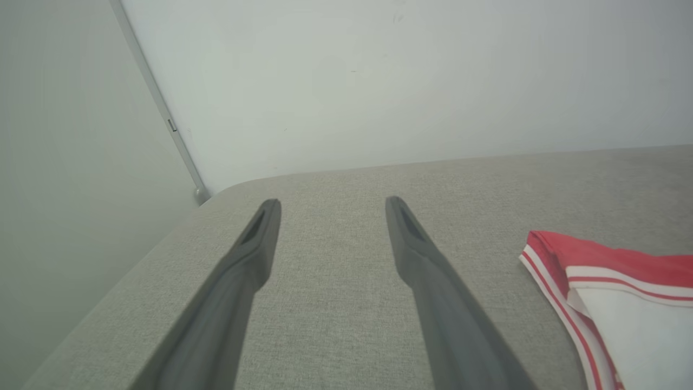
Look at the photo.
The point at (558, 267) is at a depth of 212 millimeters.
The Euclidean distance from the point at (139, 95) to the garment located at (612, 260) measures 939 millimeters.
In camera coordinates, the garment located at (612, 260) has a depth of 188 millimeters.
The distance from the camera to the point at (190, 241) comes out to 389 millimeters.
The estimated depth of the point at (132, 25) from the camera is 660 millimeters.
Out of the point at (75, 313) and the point at (139, 95), the one further from the camera is the point at (139, 95).
